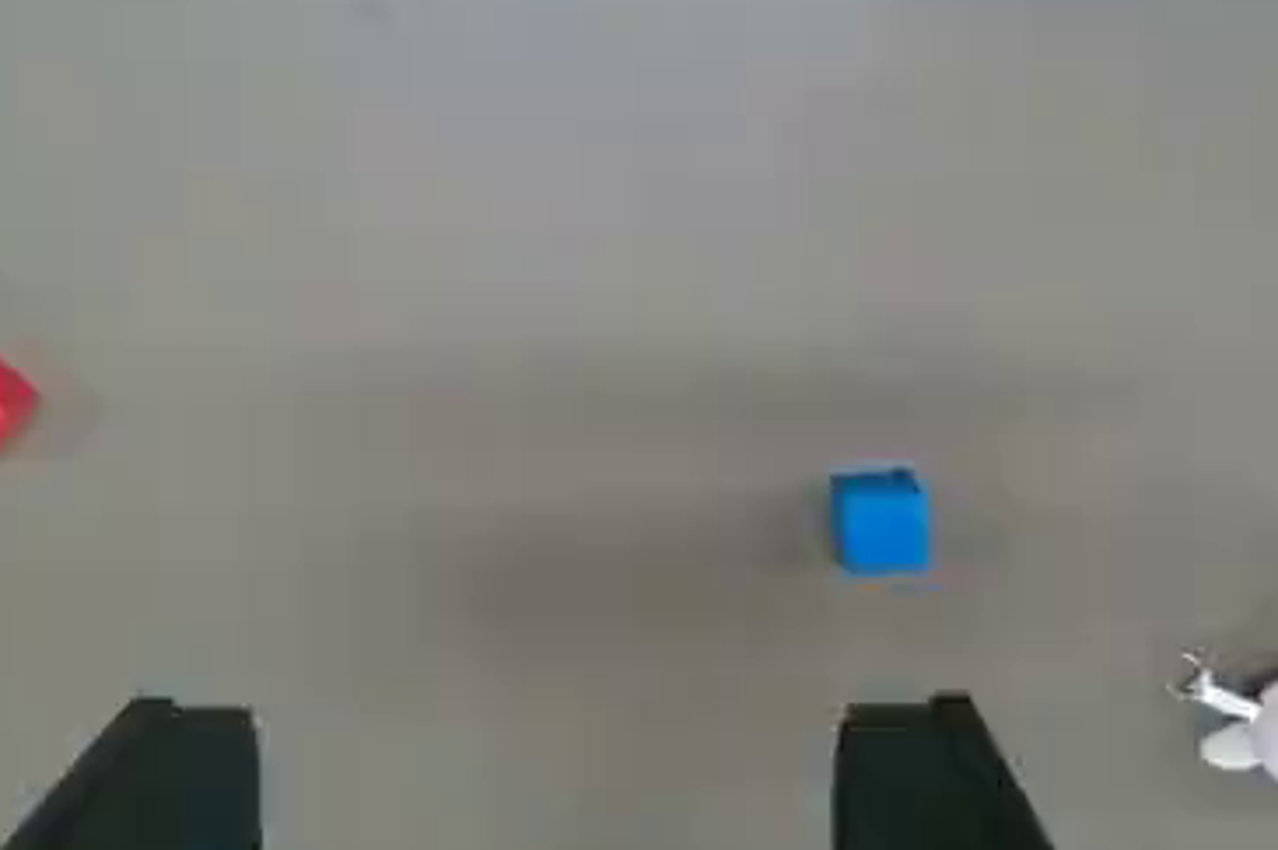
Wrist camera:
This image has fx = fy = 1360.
width of the blue block?
Width-wise, the blue block comes in at 4.0 cm.
Distance of the blue block from the lens?
From the viewpoint of this photo, the blue block is 57.6 cm away.
